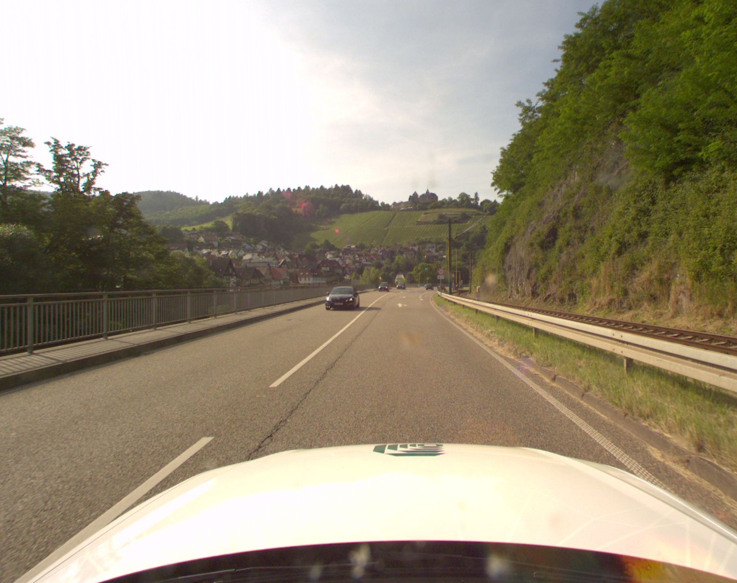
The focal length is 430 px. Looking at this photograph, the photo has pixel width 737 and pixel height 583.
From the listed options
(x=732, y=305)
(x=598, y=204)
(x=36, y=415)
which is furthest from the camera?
(x=598, y=204)

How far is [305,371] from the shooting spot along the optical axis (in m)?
7.79

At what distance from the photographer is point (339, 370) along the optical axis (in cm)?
779

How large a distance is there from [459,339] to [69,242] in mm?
54386

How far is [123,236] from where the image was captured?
57.0 meters

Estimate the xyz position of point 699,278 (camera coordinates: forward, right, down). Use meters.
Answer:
(15.21, 12.62, -0.47)

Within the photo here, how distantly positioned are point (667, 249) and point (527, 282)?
17765mm

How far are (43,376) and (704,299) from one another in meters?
19.4

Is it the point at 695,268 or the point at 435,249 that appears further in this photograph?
the point at 435,249

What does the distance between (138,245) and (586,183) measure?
55727 millimetres

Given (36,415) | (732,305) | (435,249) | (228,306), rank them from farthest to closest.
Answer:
(435,249), (228,306), (732,305), (36,415)

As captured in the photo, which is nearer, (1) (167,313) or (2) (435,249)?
(1) (167,313)

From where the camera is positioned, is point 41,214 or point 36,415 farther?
point 41,214

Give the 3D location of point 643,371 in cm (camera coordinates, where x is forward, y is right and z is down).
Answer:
(576, 393, 113)

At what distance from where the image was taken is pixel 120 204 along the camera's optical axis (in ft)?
191

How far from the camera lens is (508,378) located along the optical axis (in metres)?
6.72

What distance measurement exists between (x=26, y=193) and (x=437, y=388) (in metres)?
60.9

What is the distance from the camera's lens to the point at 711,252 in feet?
48.3

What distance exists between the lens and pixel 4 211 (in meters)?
47.1

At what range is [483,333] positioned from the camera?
12.0 metres

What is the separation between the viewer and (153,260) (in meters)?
61.2

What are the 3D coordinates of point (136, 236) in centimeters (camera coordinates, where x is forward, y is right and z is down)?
(6517, -3348, -802)

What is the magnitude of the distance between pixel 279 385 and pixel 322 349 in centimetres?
373
